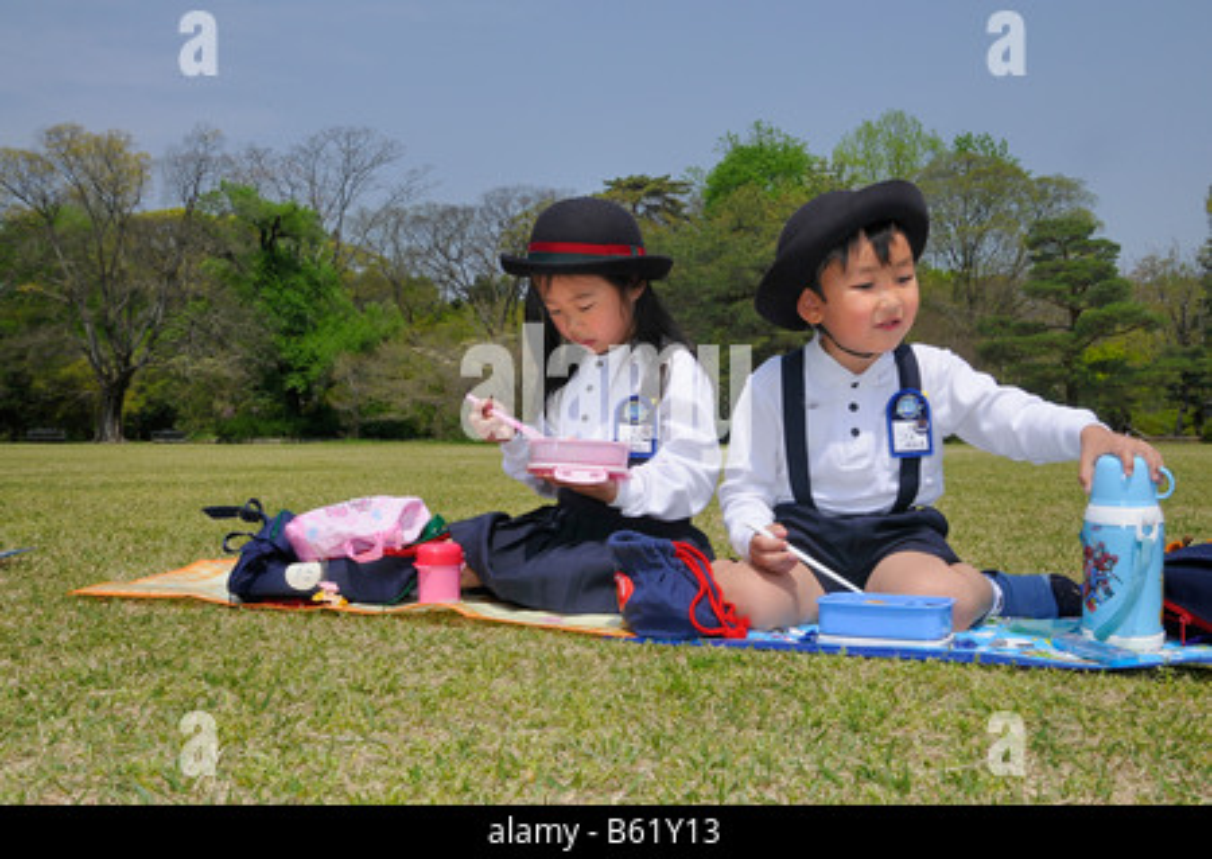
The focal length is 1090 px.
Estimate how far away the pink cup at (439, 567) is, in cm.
413.7
